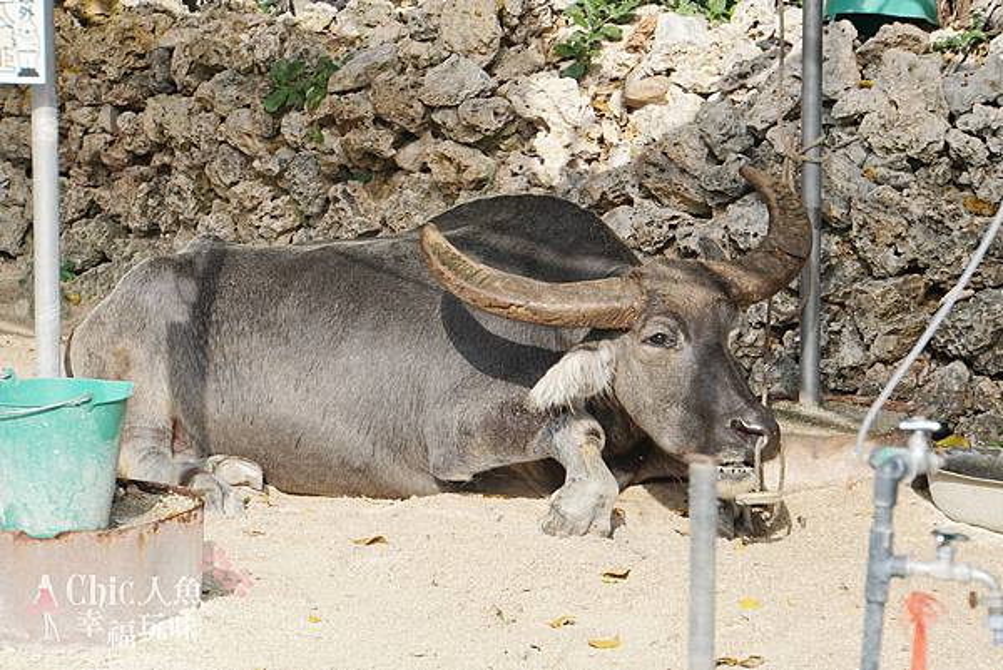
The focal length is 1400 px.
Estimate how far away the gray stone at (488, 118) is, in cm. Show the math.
Edge pixels: (457, 115), (513, 115)
Actual size: about 29.5 cm
Size in pixels = 513 - 457 = 56 px
Depth = focal length * actual size / size in pixels = 1400 * 29.5 / 56 = 737.5 cm
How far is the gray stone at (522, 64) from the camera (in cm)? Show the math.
Edge pixels: (492, 72), (544, 52)
Actual size: about 29.9 cm
Size in pixels = sqrt((544 - 492)^2 + (72 - 52)^2) = 56 px
Depth = focal length * actual size / size in pixels = 1400 * 29.9 / 56 = 747.5 cm
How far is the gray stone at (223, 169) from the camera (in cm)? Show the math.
Edge pixels: (238, 150), (213, 185)
Actual size: about 25.9 cm
Size in pixels = sqrt((238 - 213)^2 + (185 - 150)^2) = 43 px
Depth = focal length * actual size / size in pixels = 1400 * 25.9 / 43 = 843.3 cm
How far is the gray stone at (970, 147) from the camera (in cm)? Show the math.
Edge pixels: (945, 138), (989, 156)
Actual size: about 20.6 cm
Size in pixels = sqrt((989 - 945)^2 + (156 - 138)^2) = 48 px
Depth = focal length * actual size / size in pixels = 1400 * 20.6 / 48 = 600.8 cm
